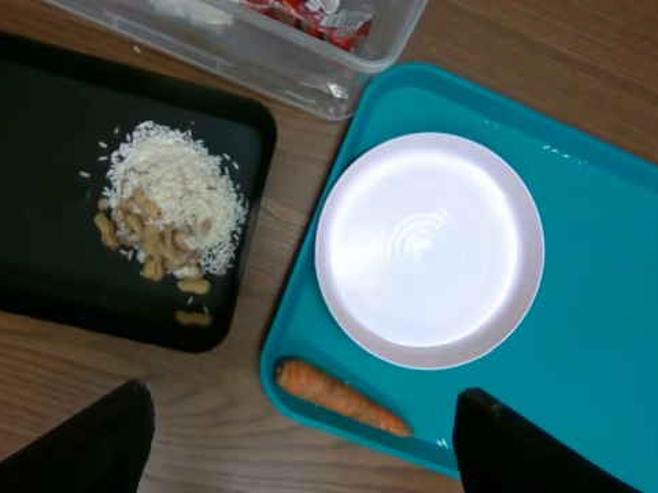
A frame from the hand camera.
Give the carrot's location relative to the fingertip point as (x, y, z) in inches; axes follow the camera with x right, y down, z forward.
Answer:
1.0, 3.2, 9.7
